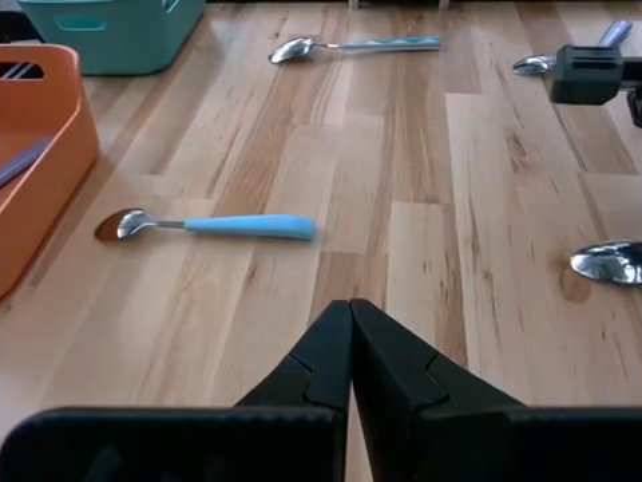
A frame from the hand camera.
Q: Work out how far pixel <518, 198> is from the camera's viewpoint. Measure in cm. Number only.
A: 30.4
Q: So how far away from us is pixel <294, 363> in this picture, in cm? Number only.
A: 7.0
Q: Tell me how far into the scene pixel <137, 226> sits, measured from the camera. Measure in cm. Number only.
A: 29.7
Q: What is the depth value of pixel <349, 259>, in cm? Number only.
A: 27.7
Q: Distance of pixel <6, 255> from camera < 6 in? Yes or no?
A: no
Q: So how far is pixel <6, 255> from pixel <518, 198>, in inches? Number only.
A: 13.1
